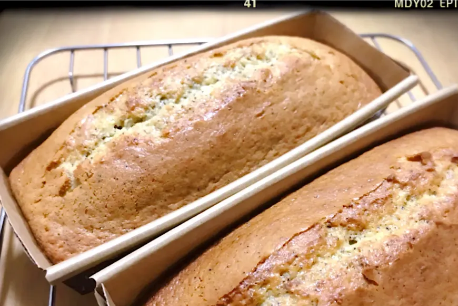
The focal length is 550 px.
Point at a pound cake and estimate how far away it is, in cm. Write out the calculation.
Position in the image: (180, 136)
Opposite edges: (22, 210), (351, 60)
Span in the image = sqrt((351 - 22)**2 + (210 - 60)**2) = 362 px
Real span ~ 15.5 cm
Distance from the camera = focal length * real span / span in the image = 550 * 15.5 / 362 = 23.5 cm
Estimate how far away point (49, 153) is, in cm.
23.4
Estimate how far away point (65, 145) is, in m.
0.233
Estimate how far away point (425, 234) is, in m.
0.206
